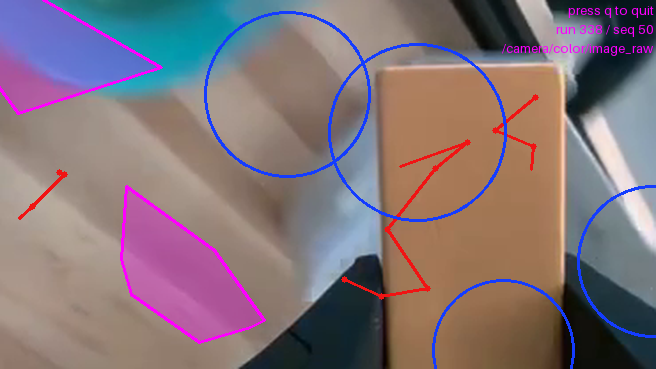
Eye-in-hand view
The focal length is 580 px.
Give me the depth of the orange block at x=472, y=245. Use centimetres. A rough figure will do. 8 cm.
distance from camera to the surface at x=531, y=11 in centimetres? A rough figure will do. 27 cm.
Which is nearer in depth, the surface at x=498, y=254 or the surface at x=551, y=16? The surface at x=498, y=254.
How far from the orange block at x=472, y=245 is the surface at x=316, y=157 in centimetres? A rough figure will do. 20 cm.
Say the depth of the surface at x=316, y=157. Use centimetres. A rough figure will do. 28 cm.
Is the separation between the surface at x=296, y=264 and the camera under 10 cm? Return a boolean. False
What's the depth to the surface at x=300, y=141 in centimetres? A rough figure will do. 28 cm.
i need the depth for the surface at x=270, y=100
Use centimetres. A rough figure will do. 27 cm.
